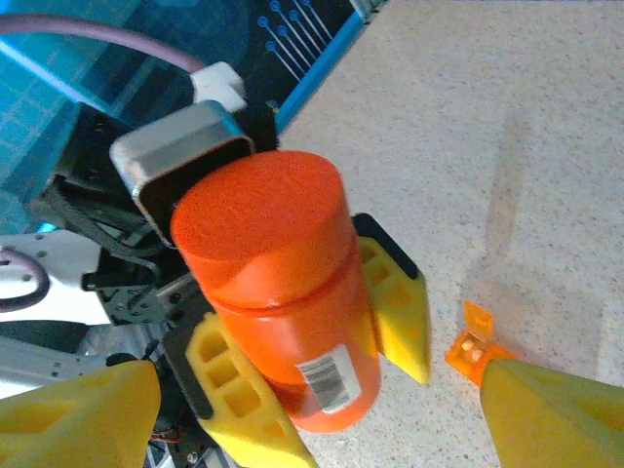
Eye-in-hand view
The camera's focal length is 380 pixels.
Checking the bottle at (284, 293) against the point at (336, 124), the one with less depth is the bottle at (284, 293).
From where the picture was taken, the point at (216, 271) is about 3.7 in away.
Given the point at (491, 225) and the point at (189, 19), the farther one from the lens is the point at (189, 19).
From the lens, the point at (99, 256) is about 10.2 in away.
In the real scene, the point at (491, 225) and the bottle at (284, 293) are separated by 14.9 in, point to point.
